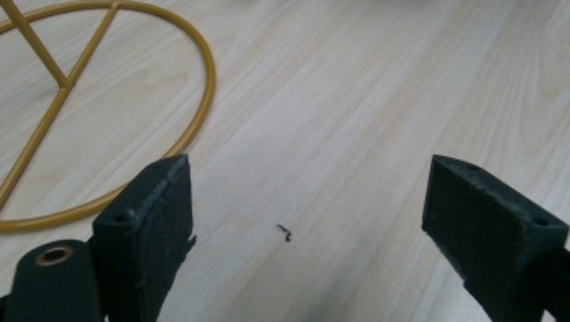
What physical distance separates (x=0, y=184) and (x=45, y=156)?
0.069ft

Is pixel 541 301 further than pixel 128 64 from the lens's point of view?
No

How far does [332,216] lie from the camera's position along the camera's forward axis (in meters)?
0.15

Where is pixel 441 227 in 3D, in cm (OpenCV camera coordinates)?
(4.0, 1.7, 9.2)

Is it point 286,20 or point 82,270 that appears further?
point 286,20

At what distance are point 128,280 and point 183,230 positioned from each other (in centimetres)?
2.6

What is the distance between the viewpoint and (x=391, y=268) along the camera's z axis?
0.14 m

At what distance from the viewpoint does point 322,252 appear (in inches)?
5.63

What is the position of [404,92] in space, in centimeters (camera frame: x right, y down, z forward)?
(6.4, -3.6, 19.1)

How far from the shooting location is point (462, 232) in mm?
83

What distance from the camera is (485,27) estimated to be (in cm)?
22.2

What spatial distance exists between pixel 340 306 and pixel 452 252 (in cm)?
5.8

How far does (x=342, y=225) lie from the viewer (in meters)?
0.15

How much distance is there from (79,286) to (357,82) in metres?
0.17

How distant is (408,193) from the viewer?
15.8cm

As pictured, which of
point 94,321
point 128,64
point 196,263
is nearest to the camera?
point 94,321

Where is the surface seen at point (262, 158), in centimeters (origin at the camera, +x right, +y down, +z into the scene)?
(-1.1, -0.1, 16.7)

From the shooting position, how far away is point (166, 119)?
17.9 cm

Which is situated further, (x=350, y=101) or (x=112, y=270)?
(x=350, y=101)

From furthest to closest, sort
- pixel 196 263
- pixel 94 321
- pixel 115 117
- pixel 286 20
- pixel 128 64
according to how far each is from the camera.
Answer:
1. pixel 286 20
2. pixel 128 64
3. pixel 115 117
4. pixel 196 263
5. pixel 94 321

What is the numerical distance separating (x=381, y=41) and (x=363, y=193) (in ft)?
0.34

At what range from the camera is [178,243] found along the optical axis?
88 millimetres
